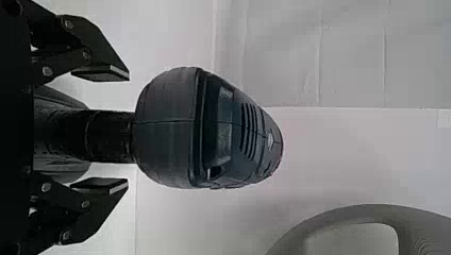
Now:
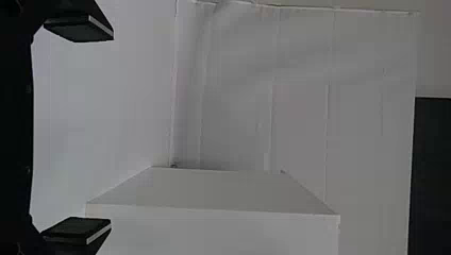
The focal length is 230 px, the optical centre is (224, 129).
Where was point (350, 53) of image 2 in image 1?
[411, 0]
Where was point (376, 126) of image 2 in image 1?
[447, 82]
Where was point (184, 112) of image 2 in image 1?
[224, 74]
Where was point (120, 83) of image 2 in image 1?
[168, 0]
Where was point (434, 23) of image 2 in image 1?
out of view
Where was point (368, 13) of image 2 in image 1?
out of view
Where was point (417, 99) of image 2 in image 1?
out of view
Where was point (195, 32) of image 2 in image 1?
out of view
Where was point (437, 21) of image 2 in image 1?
out of view
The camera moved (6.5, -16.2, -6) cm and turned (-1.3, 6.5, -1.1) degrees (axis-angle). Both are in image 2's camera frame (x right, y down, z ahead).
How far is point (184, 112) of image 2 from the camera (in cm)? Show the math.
In image 1: (224, 74)
Lens distortion: small
With the camera's turn undone = (224, 74) rotated by (1.3, -6.5, 1.1) degrees = (199, 68)
Shift in y = 68 - 112 = -44 px
Pixels from centre = 68 - 129 = -61 px
Depth = (focal length * move down - pixels from centre * move ahead) / shift = (230 * (-16.2) - (-61) * (-6)) / (-44) = (-3726 - 366) / (-44) = -4092 / (-44) = 93.0 cm
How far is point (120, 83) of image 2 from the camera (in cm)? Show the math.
In image 1: (168, 0)
Lens distortion: small
With the camera's turn undone = (168, 0) rotated by (1.3, -6.5, 1.1) degrees = (141, -13)
Shift in y = -13 - 83 = -96 px
Pixels from centre = -13 - 129 = -142 px
Depth = (focal length * move down - pixels from centre * move ahead) / shift = (230 * (-16.2) - (-142) * (-6)) / (-96) = (-3726 - 852) / (-96) = -4578 / (-96) = 47.7 cm
